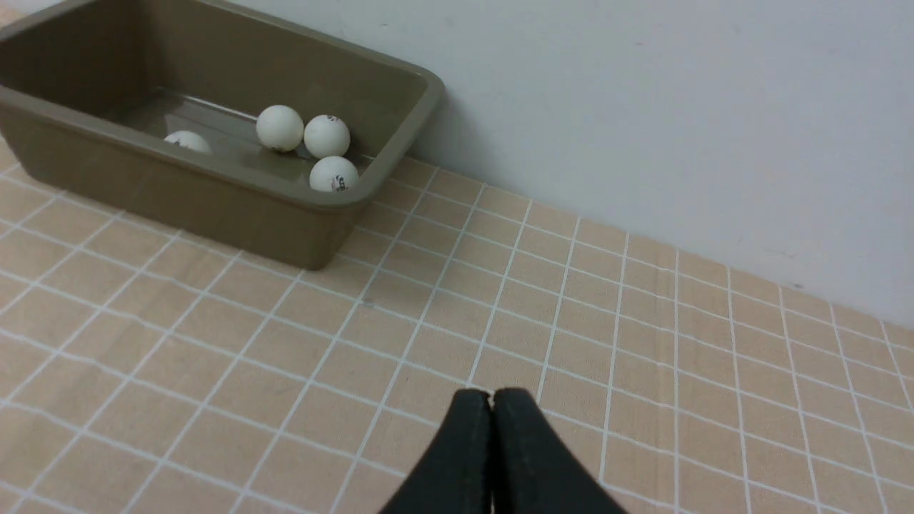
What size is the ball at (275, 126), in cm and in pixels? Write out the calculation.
True size ≈ 4.0 cm
Edge pixels: (256, 123), (303, 132)
Size in pixels = √((303 - 256)² + (132 - 123)²) = 48 px
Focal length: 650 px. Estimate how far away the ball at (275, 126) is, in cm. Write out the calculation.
Distance from the camera = focal length × true size / size in pixels = 650 × 4.0 / 48 = 54.2 cm
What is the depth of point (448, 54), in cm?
56.8
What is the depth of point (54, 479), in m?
0.34
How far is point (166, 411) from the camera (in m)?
0.38
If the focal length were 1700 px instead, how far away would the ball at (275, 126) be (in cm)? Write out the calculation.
Distance from the camera = focal length × true size / size in pixels = 1700 × 4.0 / 48 = 141.7 cm
